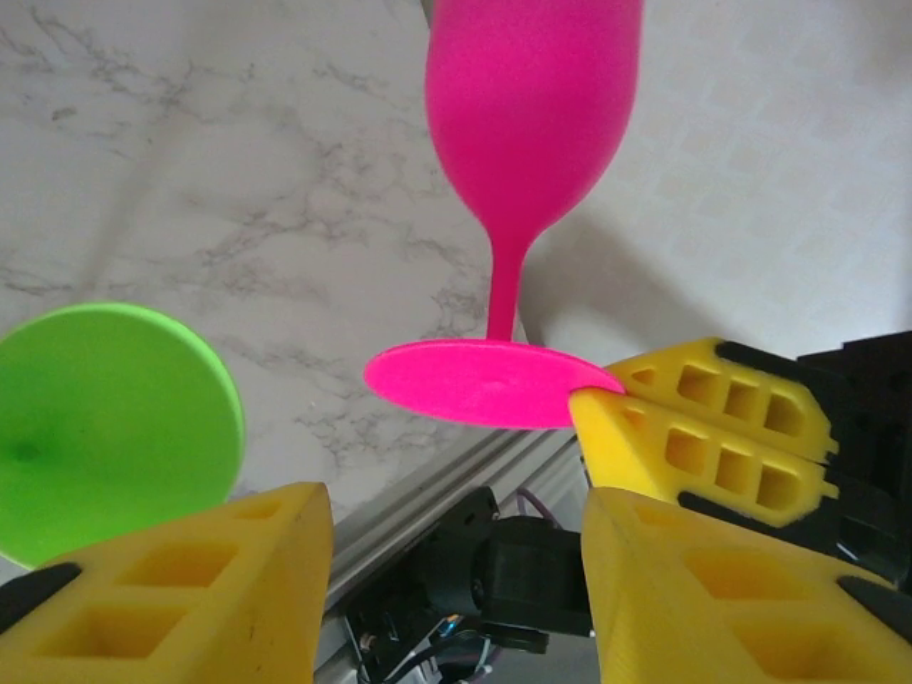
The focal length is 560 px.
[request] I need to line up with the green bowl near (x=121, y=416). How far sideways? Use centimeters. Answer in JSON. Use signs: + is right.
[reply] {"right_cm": -11.7}
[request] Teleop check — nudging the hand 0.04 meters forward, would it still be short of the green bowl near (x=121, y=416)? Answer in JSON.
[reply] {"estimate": true}
